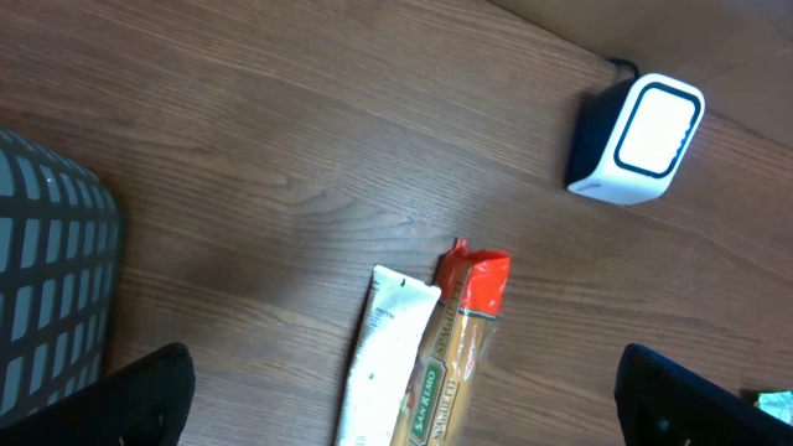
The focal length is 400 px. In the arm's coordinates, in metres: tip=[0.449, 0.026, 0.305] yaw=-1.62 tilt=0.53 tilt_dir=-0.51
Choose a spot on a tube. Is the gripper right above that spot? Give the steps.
Tube: pixel (403, 299)
Going straight down, the gripper lands at: (318, 263)
Error right in the image ~ 0.077 m
Error up in the image ~ -0.031 m
Image right, in the arm's axes = (cos(yaw), sin(yaw)) = (cos(-1.62), sin(-1.62)) = (-0.049, -0.999)
Image up, in the arm's axes = (-sin(yaw), cos(yaw)) = (0.999, -0.049)
Move = error right * image right + error up * image up = 0.077 * (-0.049, -0.999) + (-0.031) * (0.999, -0.049) = (-0.035, -0.075) m
Target = tip + move = (0.449, 0.026) + (-0.035, -0.075) = (0.414, -0.049) m
Distance to move = sqrt((-0.035)**2 + (-0.075)**2) = 0.083 m
Lined up (within 0.02 m)? 0.083 >= 0.02, so no
